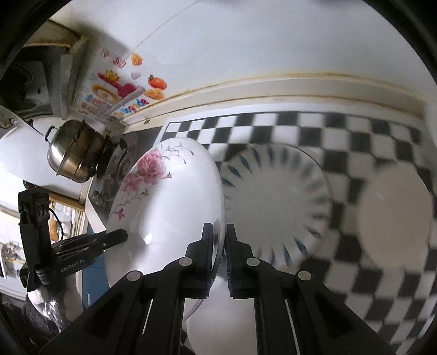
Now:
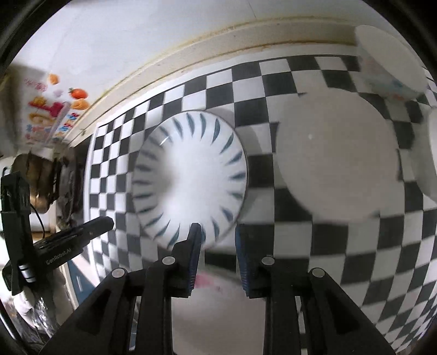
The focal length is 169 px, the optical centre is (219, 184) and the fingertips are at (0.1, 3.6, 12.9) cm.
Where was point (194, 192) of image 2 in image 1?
[271, 218]
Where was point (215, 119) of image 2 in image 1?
[309, 159]
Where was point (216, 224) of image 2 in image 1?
[288, 252]
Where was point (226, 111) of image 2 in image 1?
[314, 153]
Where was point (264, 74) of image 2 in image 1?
[351, 129]
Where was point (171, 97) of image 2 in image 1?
[261, 122]
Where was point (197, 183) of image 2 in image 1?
[278, 212]
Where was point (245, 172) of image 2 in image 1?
[326, 215]
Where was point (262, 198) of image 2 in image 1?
[330, 240]
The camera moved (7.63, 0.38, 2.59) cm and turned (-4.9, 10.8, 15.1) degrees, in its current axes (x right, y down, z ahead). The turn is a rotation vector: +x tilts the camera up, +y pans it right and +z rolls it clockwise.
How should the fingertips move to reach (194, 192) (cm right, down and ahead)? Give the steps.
In image 1: (271, 218)
Lens distortion: too large to triangulate
Depth ≈ 22.9 cm
Right of the camera = (x − centre x) × depth / focal length = (194 − 219) × 22.9 / 169 = -3.4 cm
Down from the camera = (y − centre y) × depth / focal length = (192 − 184) × 22.9 / 169 = 1.1 cm
Offset = (right, down, depth) − fingertips = (-3.4, 1.1, 22.9) − (0.1, 3.6, 12.9) = (-3.5, -2.5, 10.0) cm
Is that point where the fingertips would close? no
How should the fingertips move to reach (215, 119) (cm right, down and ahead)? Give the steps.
In image 1: (309, 159)
Lens distortion: too large to triangulate
Depth ≈ 21.2 cm
Right of the camera ≈ -0.5 cm
Down from the camera ≈ -8.7 cm
Offset = (right, down, depth) − fingertips = (-0.5, -8.7, 21.2) − (0.1, 3.6, 12.9) = (-0.6, -12.3, 8.3) cm
Is that point where the fingertips would close? no
